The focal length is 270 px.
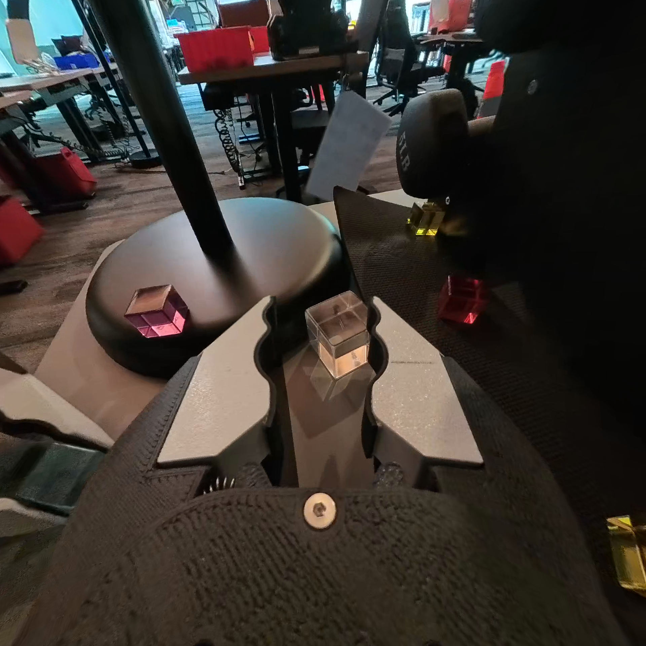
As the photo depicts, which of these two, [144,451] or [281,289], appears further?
[281,289]

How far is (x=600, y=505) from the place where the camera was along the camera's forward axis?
0.13m

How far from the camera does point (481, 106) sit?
112.8 centimetres

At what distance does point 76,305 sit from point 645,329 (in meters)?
0.42

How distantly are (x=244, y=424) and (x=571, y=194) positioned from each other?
0.685 feet

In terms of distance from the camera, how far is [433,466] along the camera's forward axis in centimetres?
6.2

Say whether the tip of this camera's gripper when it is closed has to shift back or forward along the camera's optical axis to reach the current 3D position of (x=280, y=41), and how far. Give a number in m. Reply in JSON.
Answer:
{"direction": "forward", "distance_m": 0.955}

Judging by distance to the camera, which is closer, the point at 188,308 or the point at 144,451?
the point at 144,451

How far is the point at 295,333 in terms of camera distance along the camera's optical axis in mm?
208

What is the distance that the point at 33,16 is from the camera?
11.643 ft

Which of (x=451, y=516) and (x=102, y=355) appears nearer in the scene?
(x=451, y=516)

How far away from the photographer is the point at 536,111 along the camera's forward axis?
0.17 metres

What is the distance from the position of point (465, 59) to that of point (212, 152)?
3.05 meters

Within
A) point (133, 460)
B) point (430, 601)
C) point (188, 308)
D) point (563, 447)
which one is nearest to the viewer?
point (430, 601)

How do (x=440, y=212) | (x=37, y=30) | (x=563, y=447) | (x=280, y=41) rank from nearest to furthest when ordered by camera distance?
(x=563, y=447) → (x=440, y=212) → (x=280, y=41) → (x=37, y=30)

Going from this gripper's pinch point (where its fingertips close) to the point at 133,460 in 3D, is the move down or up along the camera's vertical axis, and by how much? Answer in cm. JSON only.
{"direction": "down", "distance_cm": 4.5}

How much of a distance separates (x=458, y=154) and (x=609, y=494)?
0.23m

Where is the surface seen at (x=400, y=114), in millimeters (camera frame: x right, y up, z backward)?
(941, 2535, -3301)

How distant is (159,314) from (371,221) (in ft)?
0.71

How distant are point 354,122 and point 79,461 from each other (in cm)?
148.8

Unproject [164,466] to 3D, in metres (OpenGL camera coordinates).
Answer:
(-0.036, -0.032, -0.062)

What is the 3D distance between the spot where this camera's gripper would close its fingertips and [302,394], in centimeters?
7.1

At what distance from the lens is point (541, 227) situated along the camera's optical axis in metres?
0.18

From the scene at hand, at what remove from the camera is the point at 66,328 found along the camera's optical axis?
246 millimetres

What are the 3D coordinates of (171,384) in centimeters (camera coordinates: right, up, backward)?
(-4.6, -1.9, -8.3)

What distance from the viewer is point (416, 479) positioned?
66mm

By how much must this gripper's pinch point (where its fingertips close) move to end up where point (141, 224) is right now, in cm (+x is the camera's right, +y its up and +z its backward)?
(-127.8, 68.3, -175.9)
